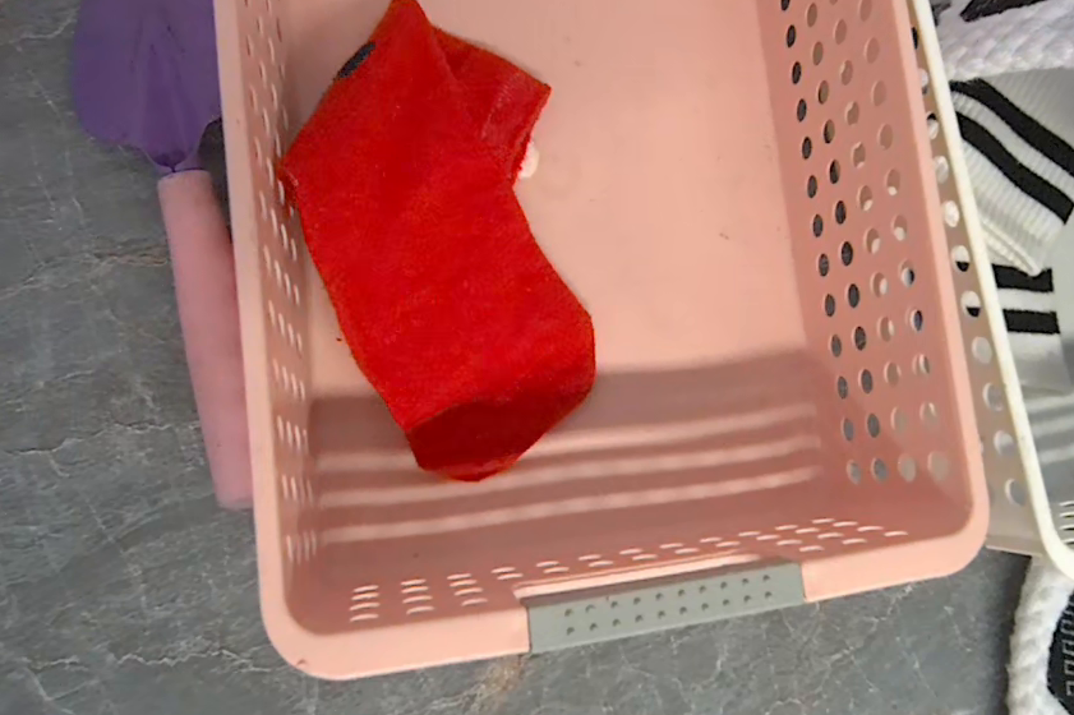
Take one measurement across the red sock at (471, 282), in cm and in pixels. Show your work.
Physical size ≈ 14.4 cm
Edge pixels: (375, 32), (533, 443)
Size in the image = √((533 − 375)² + (443 − 32)²) = 440 px
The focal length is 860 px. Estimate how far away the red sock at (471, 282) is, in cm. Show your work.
Depth = focal length × physical size ÷ size in the image = 860 × 14.4 ÷ 440 = 28.1 cm
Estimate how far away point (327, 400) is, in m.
0.303
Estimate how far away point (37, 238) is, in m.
0.292
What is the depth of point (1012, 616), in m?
0.351
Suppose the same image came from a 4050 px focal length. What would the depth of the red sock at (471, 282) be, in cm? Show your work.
Depth = focal length × physical size ÷ size in the image = 4050 × 14.4 ÷ 440 = 132.5 cm
